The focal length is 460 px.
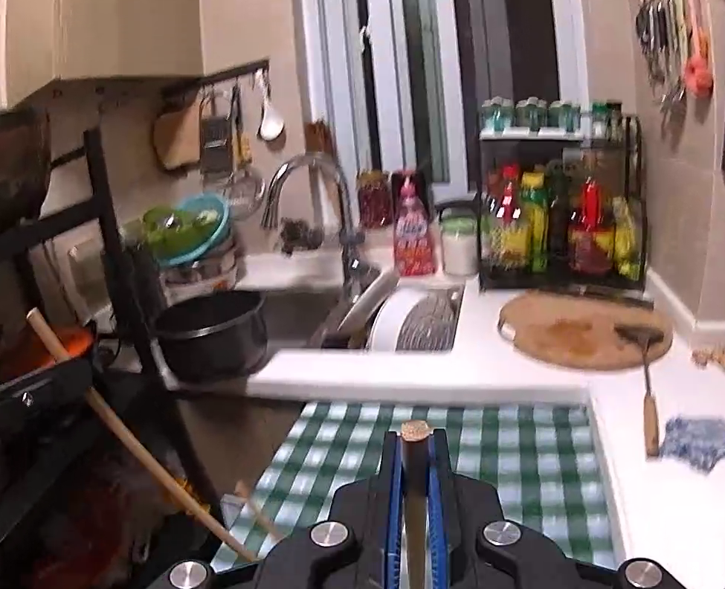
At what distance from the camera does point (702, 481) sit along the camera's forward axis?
39.8 cm

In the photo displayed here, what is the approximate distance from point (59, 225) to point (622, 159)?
115.9 cm

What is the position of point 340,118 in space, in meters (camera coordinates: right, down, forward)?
(-0.075, -0.524, 1.292)

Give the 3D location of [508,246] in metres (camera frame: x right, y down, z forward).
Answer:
(0.328, -0.112, 0.992)

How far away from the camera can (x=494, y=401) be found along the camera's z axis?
691 millimetres

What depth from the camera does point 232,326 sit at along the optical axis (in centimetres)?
74.4

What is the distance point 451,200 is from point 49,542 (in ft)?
4.125

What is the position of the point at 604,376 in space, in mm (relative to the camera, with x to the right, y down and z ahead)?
(384, 127, 648)

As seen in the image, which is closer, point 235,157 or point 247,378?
point 247,378

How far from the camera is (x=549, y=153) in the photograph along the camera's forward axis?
3.245 ft

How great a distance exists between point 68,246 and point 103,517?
2.190ft

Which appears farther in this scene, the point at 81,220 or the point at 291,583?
the point at 81,220

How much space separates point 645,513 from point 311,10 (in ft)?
4.587

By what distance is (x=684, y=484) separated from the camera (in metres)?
0.403

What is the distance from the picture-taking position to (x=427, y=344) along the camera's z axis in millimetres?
841

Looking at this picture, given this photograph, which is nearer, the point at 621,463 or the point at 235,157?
the point at 621,463

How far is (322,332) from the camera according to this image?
99.9cm

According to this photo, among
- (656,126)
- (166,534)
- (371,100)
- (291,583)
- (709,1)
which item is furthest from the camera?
(371,100)

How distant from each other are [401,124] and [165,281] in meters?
0.794

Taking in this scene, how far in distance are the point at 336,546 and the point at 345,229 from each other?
106.5cm

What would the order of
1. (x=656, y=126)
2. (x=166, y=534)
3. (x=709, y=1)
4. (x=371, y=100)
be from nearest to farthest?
(x=709, y=1) < (x=656, y=126) < (x=166, y=534) < (x=371, y=100)

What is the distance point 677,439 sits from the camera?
0.453 m

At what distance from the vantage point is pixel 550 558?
0.211 feet
